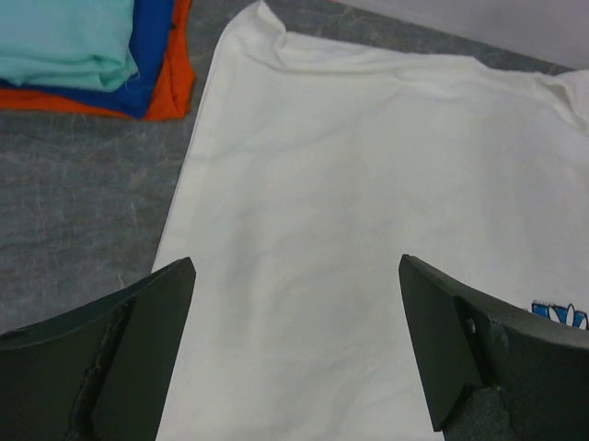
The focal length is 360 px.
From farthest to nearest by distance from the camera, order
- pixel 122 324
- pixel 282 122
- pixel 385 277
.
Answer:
pixel 282 122 → pixel 385 277 → pixel 122 324

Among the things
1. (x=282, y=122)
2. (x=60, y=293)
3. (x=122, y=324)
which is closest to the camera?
(x=122, y=324)

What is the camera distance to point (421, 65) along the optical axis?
45.3 centimetres

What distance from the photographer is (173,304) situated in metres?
0.12

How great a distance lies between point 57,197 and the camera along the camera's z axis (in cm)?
32.1

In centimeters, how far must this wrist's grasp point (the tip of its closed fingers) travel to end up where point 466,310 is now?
7.4

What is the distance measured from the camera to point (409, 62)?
45.1cm

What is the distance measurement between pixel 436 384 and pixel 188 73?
0.37 meters

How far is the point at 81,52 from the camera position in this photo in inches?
11.64

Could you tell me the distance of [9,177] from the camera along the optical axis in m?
0.32

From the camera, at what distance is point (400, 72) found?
1.459 ft

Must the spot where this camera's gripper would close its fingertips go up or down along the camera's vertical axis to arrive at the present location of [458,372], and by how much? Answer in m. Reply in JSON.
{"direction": "down", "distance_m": 0.021}

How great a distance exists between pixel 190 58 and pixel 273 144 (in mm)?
136

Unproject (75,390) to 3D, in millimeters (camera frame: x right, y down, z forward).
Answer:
(-45, 34, 72)

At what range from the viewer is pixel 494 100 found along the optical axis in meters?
0.46

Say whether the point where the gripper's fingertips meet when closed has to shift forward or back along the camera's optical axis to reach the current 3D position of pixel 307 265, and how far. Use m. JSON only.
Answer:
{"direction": "forward", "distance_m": 0.196}

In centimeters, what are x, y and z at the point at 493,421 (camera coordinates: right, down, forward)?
(4.3, 4.4, 7.8)

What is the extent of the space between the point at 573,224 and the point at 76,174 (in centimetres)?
54.2

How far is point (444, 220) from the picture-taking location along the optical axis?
39.0 cm

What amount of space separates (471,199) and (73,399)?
1.364ft

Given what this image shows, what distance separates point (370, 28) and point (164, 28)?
252mm

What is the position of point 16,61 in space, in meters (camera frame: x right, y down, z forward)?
(-0.229, -0.131, 0.289)

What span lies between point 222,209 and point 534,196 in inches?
14.27

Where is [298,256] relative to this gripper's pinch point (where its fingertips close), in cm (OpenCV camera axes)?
(0.1, 1.5, 19.8)

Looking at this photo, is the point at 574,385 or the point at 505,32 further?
the point at 505,32

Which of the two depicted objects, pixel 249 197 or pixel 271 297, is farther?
pixel 249 197

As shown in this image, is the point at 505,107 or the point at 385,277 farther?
the point at 505,107
